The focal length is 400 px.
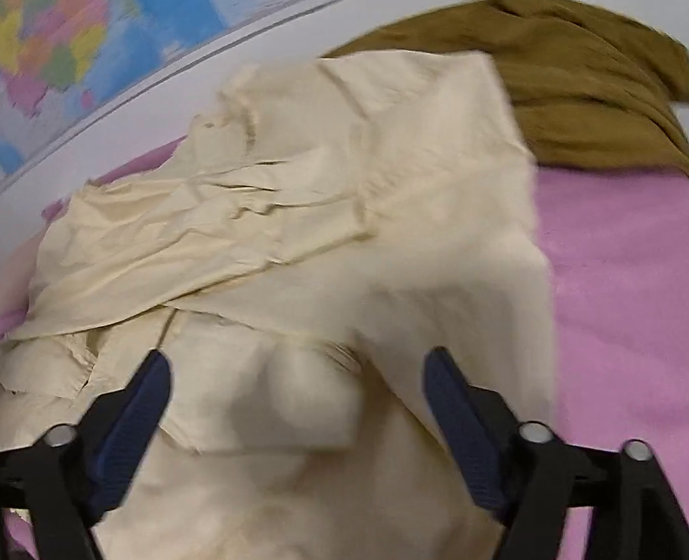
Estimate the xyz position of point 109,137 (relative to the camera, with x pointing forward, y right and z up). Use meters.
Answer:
(0.511, -0.360, 0.220)

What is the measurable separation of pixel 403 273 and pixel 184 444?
0.149 m

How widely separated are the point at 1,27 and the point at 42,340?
0.563 m

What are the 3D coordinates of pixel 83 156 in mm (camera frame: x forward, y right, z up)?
(555, -444, 211)

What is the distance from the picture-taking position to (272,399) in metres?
0.184

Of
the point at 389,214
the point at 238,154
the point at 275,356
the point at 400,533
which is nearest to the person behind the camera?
the point at 400,533

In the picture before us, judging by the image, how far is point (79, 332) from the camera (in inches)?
11.57

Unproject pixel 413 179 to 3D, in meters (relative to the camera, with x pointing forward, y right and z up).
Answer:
(0.252, 0.046, 0.065)

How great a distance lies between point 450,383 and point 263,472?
0.370 ft

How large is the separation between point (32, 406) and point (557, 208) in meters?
0.419

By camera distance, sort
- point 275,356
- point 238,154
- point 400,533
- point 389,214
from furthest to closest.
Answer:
point 238,154, point 389,214, point 275,356, point 400,533

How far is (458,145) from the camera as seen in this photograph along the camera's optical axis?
0.233 metres

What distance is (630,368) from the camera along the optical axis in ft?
0.503

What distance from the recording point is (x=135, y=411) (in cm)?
7.9

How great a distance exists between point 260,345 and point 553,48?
0.332 meters

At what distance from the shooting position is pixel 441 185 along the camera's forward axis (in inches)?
9.43

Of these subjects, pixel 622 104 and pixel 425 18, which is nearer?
pixel 622 104

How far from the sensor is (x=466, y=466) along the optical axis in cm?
7.8

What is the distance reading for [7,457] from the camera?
0.054 m

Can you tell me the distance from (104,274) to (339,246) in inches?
8.85

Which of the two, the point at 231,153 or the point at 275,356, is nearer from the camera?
the point at 275,356

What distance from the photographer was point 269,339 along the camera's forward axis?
0.687ft

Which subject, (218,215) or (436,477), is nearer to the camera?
(436,477)
